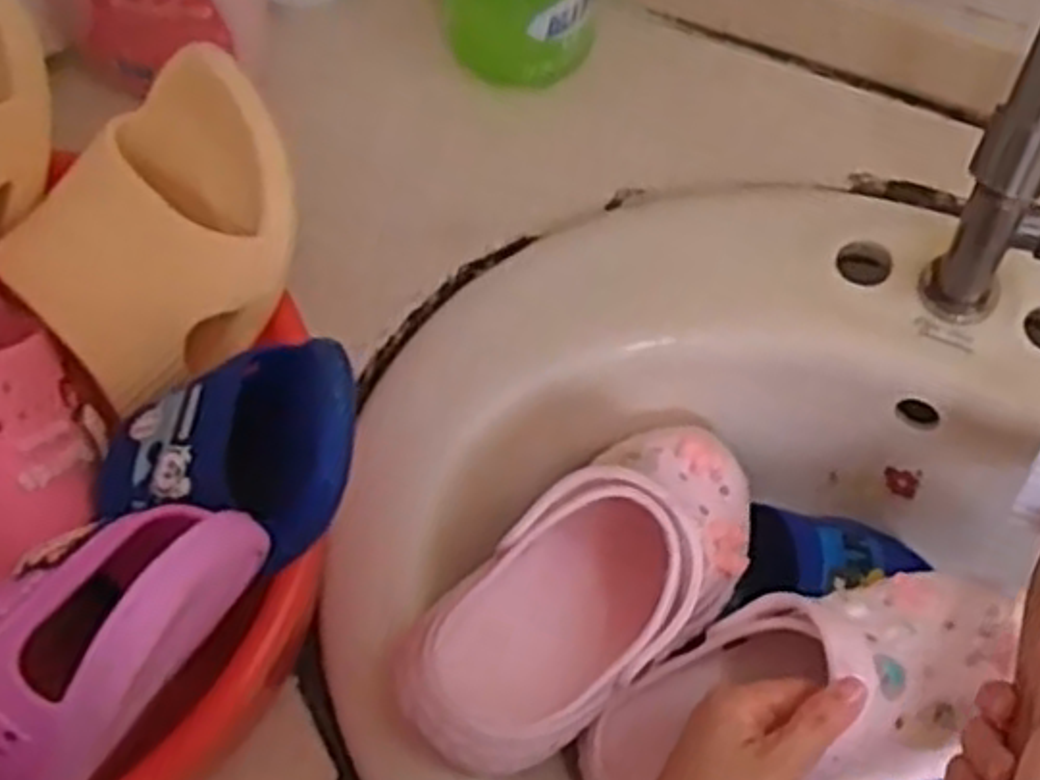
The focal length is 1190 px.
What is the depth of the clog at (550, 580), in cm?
56.8
